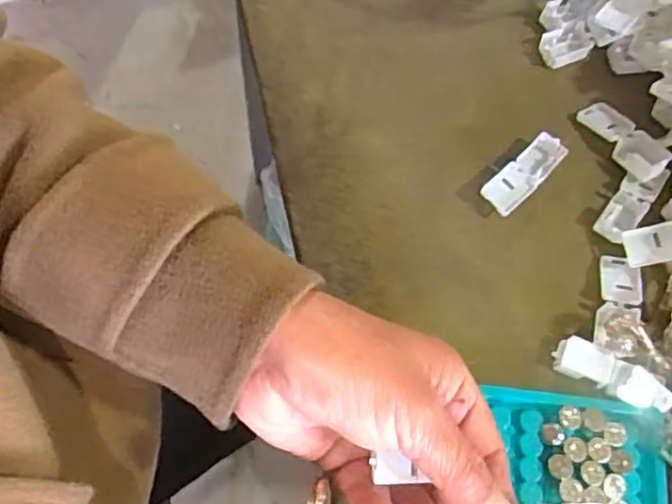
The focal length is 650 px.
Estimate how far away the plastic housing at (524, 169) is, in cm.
34.6
